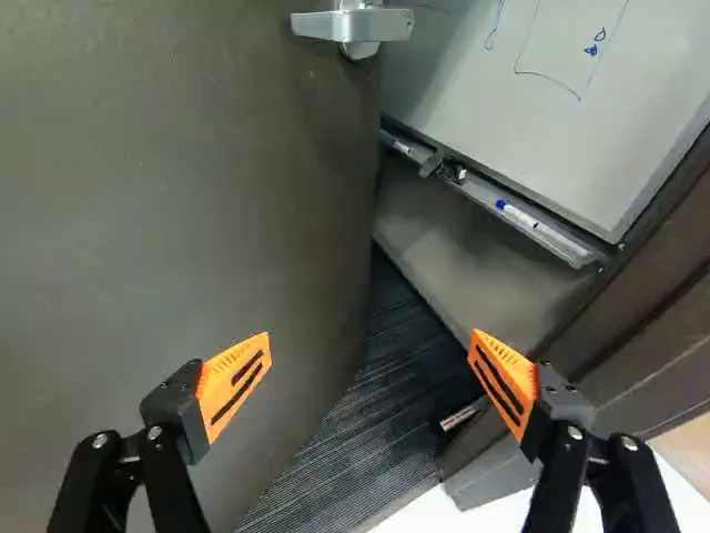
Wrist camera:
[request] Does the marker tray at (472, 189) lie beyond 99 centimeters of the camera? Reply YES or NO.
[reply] NO
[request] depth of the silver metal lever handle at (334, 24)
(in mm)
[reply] Around 243 millimeters
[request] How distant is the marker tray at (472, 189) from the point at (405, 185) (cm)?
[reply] Around 66.5 centimeters
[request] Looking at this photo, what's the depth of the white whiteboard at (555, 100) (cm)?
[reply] Around 53.2 centimeters
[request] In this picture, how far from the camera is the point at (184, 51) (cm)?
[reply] Around 21.0 centimeters
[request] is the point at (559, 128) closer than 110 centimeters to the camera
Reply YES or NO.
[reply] YES
